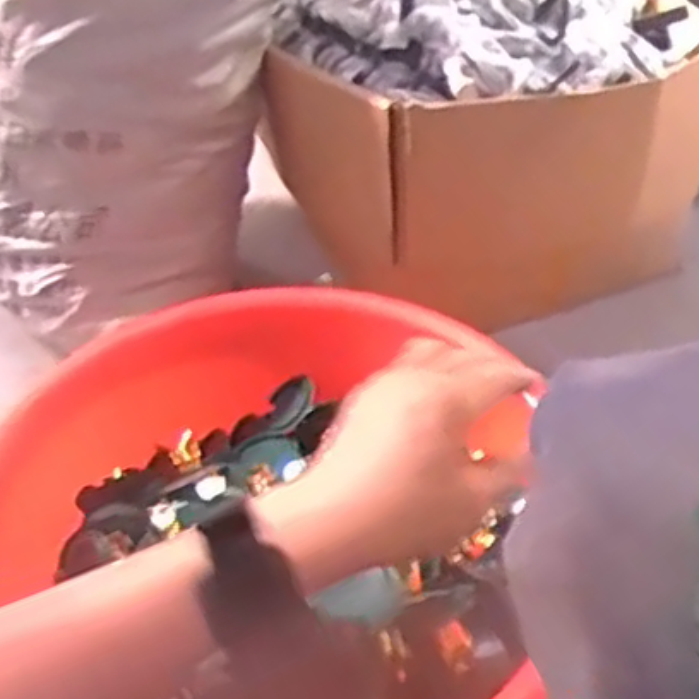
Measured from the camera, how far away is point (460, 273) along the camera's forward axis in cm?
126.8

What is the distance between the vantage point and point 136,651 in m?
0.390

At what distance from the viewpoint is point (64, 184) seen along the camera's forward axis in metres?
1.141

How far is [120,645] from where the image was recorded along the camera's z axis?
0.389 m

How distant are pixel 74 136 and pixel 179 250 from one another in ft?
0.670

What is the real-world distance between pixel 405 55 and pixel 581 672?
0.836 metres

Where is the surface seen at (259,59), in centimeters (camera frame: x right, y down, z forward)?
(-11.2, -36.1, 122.1)

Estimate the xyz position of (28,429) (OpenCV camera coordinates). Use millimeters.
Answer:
(-339, 82, 1080)

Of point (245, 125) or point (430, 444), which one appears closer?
point (430, 444)

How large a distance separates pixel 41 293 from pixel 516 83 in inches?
24.02

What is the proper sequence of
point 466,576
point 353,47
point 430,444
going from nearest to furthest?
point 430,444 → point 466,576 → point 353,47

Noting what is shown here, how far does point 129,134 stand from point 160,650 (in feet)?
2.736

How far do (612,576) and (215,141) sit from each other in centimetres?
82.6

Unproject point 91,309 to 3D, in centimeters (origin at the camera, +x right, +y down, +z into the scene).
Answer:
(-31.2, -5.0, 122.2)

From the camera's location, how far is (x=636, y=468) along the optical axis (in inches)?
21.62

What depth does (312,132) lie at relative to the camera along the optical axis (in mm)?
1178

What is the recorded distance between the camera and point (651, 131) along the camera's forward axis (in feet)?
3.787

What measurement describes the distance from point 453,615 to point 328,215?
57.3 centimetres

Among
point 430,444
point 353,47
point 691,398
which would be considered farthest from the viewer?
point 353,47

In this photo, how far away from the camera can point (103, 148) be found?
1.126 m

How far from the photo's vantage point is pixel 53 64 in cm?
106.9

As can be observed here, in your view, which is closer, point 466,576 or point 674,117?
point 466,576

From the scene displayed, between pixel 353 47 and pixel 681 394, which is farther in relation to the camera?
pixel 353 47
